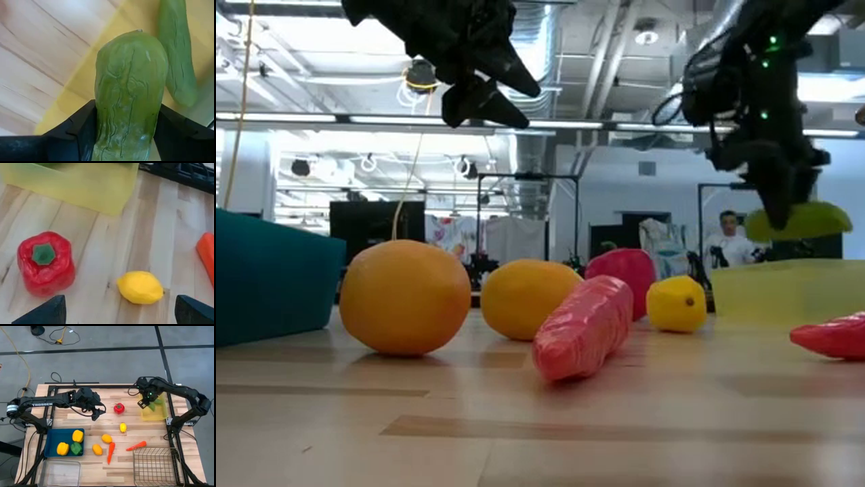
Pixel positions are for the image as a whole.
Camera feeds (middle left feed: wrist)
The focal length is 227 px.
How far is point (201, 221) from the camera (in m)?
0.485
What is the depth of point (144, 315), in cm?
34.6
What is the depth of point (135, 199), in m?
0.480
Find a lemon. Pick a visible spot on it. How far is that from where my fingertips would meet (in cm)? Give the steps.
Where the fingertips would meet: pixel (121, 307), depth ≈ 11.0 cm
Lemon: pixel (140, 288), depth ≈ 32.2 cm
Ahead = object depth − fingertip depth = 32.2 − 11.0 = 21.2 cm
Right of the fingertips ≈ 4.7 cm
Down from the fingertips ≈ 1.0 cm
Total distance = √(ahead² + right² + down²) = √(21.2² + 4.7² + 1.0²) = 21.7 cm
